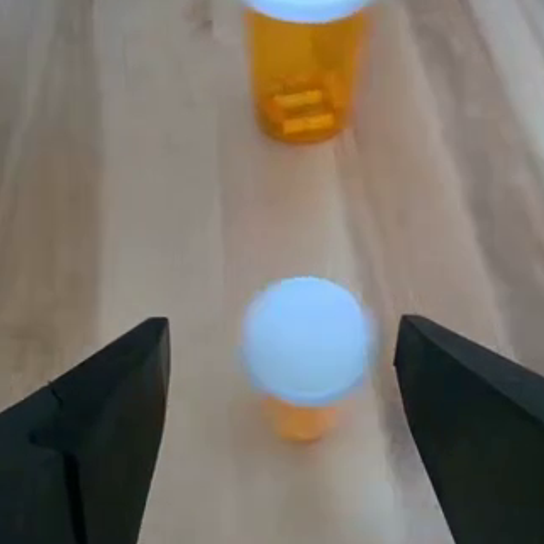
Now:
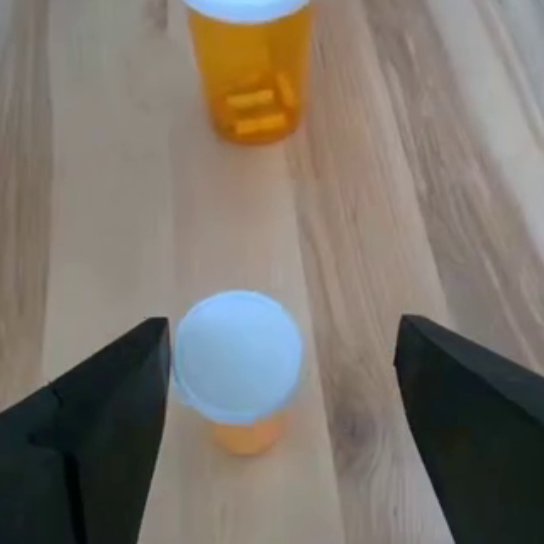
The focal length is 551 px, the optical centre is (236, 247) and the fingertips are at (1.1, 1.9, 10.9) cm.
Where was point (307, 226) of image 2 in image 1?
[356, 224]
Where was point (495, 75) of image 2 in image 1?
[541, 77]
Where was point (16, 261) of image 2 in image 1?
[68, 254]
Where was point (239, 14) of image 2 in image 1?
[296, 13]
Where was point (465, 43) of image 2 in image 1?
[510, 46]
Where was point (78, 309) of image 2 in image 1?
[132, 301]
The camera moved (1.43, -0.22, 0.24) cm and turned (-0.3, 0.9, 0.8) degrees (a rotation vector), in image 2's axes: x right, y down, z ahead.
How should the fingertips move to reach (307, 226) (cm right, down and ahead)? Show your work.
Same point in image 1: (356, 224)
Lens distortion: small
With the camera's turn undone = (356, 224) rotated by (0.3, -0.9, -0.8) degrees = (347, 220)
Shift in x = 347 − 307 = 40 px
Pixels from centre = 347 − 236 = 111 px
Depth = (focal length × move right − pixels from centre × move ahead) / shift = (551 × 1.43 − 111 × 0.24) / 40 = (787.93 − 26.64) / 40 = 761.29 / 40 = 19.0 cm
Right of the camera = (x − centre x) × depth / focal length = (307 − 236) × 19.0 / 551 = 2.4 cm
Down from the camera = (y − centre y) × depth / focal length = (226 − 247) × 19.0 / 551 = -0.7 cm
From the fingertips = (right, down, depth) − fingertips = (2.4, -0.7, 19.0) − (1.1, 1.9, 10.9) = (1.3, -2.6, 8.1) cm
Between the fingers? no
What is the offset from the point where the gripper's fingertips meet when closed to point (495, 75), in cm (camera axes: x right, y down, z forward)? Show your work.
Same point in image 1: (541, 77)
Lens distortion: small
With the camera's turn undone = (541, 77) rotated by (0.3, -0.9, -0.8) degrees = (528, 71)
Shift in x = 528 − 495 = 33 px
Pixels from centre = 528 − 236 = 292 px
Depth = (focal length × move right − pixels from centre × move ahead) / shift = (551 × 1.43 − 292 × 0.24) / 33 = (787.93 − 70.08) / 33 = 717.85 / 33 = 21.8 cm
Right of the camera ≈ 10.4 cm
Down from the camera ≈ -6.9 cm
From the fingertips = (right, down, depth) − fingertips = (10.4, -6.9, 21.8) − (1.1, 1.9, 10.9) = (9.3, -8.8, 10.9) cm
Between the fingers? no
